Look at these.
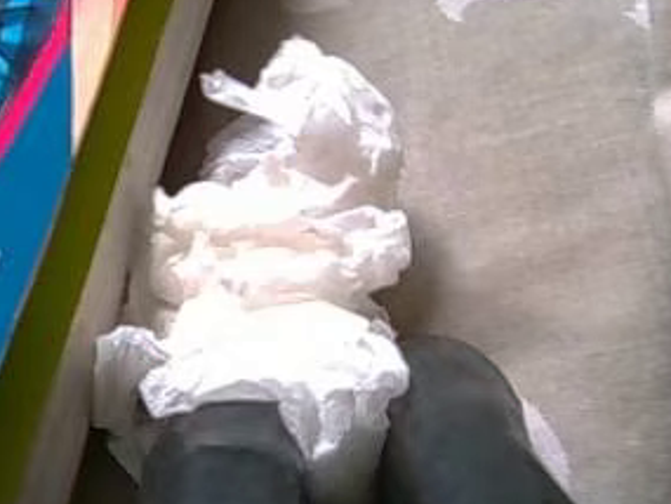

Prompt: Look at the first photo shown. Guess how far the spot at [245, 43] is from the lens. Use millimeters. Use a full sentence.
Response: The photo places the spot at [245, 43] at a depth of 117 mm.

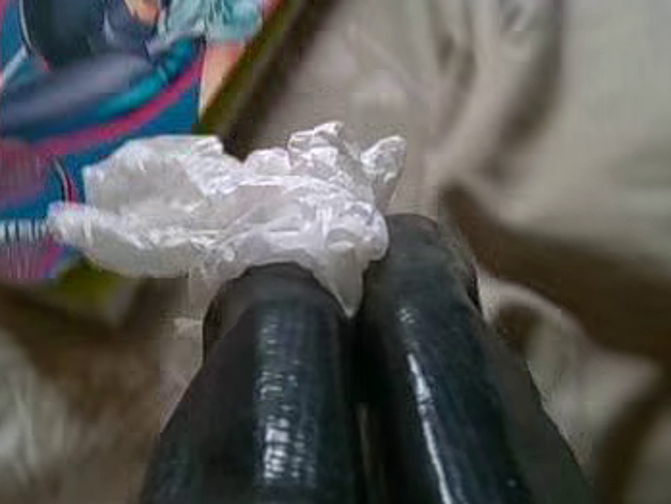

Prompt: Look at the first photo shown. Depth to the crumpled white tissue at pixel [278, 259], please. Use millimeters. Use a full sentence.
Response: The camera sees the crumpled white tissue at pixel [278, 259] at a depth of 104 mm.

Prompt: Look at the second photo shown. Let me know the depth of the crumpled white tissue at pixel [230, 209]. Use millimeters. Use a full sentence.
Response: The crumpled white tissue at pixel [230, 209] is at a depth of 98 mm.

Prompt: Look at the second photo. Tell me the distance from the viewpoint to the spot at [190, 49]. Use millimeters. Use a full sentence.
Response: In camera coordinates, the spot at [190, 49] has a depth of 210 mm.

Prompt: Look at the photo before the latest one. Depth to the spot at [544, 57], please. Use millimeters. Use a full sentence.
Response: Seen from the camera, the spot at [544, 57] lies at a depth of 107 mm.

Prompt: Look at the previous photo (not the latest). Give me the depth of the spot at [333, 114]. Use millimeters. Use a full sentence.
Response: In camera coordinates, the spot at [333, 114] has a depth of 108 mm.

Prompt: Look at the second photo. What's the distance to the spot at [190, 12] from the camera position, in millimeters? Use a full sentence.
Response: The distance from the camera to the spot at [190, 12] comes out to 218 mm.

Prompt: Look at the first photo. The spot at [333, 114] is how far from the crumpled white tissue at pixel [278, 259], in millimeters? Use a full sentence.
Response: The distance separating the crumpled white tissue at pixel [278, 259] and the spot at [333, 114] is roughly 18 mm.

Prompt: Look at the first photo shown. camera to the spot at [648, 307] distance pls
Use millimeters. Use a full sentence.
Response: In camera coordinates, the spot at [648, 307] has a depth of 93 mm.

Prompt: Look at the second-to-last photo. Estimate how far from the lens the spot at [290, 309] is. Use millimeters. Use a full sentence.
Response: Relative to the camera, the spot at [290, 309] sits at a depth of 101 mm.

